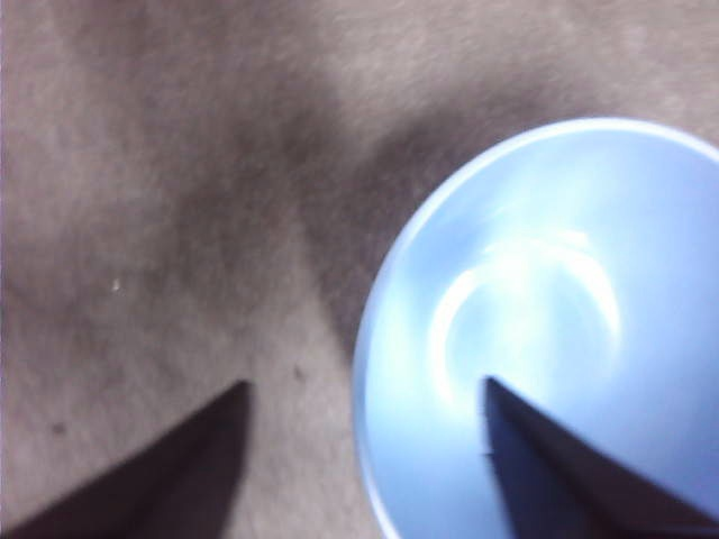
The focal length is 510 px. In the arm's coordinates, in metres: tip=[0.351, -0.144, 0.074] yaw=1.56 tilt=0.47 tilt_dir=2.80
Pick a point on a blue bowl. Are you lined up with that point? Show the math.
Blue bowl: pixel (553, 272)
Going straight down, the gripper lands at: (372, 392)
Gap right in the image: about 0.070 m
Gap up in the image: about 0.033 m
Image right, in the arm's axes = (cos(yaw), sin(yaw)) = (cos(1.56), sin(1.56)) = (0.011, 1.000)
Image up, in the arm's axes = (-sin(yaw), cos(yaw)) = (-1.000, 0.011)
Move = gap right * image right + gap up * image up = 0.070 * (0.011, 1.000) + 0.033 * (-1.000, 0.011) = (-0.032, 0.070) m
Goal = tip + move = (0.351, -0.144) + (-0.032, 0.070) = (0.319, -0.074) m
Length of the move = sqrt((-0.032)^2 + 0.070^2) = 0.077 m
Lined up (within 0.02 m)? 0.077 >= 0.02, so no
